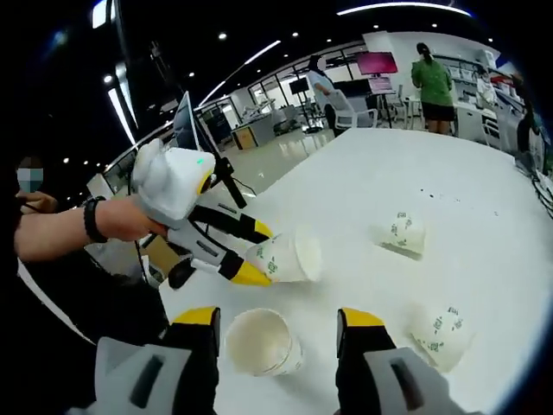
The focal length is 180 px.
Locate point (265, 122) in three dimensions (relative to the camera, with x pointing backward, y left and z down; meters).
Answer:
(-4.145, 0.306, -2.511)

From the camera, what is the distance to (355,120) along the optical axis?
160.7 cm

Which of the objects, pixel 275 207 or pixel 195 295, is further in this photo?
pixel 275 207

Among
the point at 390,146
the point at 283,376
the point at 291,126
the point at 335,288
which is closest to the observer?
the point at 283,376

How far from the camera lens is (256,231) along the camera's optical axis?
248 millimetres

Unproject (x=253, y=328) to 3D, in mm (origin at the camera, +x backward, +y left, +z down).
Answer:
(-172, 26, 119)

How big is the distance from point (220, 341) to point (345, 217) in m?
0.356

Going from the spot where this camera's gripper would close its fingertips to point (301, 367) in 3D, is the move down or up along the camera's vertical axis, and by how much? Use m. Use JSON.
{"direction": "down", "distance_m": 0.144}

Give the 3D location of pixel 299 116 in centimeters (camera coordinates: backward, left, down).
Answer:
(-445.9, -61.0, -292.5)

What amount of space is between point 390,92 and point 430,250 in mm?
2642

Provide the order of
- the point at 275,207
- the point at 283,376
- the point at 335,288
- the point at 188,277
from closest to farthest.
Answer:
the point at 283,376
the point at 335,288
the point at 188,277
the point at 275,207

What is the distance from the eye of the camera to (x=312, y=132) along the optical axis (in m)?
3.910

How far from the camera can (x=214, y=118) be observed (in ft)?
15.879

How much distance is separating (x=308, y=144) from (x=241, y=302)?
11.235 ft

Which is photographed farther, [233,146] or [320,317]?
[233,146]

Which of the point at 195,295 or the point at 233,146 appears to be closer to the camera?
the point at 195,295

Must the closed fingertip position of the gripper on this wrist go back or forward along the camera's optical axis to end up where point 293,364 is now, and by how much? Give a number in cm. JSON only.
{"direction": "forward", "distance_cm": 2.4}

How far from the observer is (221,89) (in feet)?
14.448

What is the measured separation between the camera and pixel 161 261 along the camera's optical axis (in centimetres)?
152.1

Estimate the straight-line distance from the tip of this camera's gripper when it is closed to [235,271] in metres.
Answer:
0.089

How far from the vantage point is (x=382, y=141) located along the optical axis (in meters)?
0.647

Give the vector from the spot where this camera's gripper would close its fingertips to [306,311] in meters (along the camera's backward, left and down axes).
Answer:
(-0.125, -0.033, 0.086)

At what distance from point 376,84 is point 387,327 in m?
2.847

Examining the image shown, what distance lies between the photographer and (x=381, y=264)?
0.261 meters

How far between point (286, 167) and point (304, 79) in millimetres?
2147

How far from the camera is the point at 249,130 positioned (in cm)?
401.5

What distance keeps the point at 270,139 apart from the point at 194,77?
2738mm
